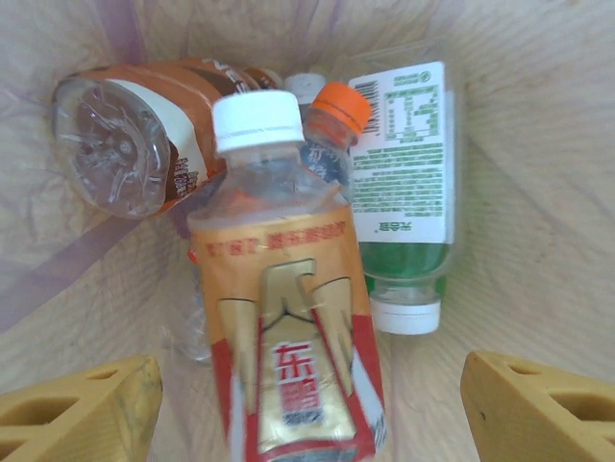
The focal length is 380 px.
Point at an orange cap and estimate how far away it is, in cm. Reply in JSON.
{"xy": [338, 100], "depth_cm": 18.6}
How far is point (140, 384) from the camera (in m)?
0.085
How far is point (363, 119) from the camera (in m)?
0.193
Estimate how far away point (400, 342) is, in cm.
25.2
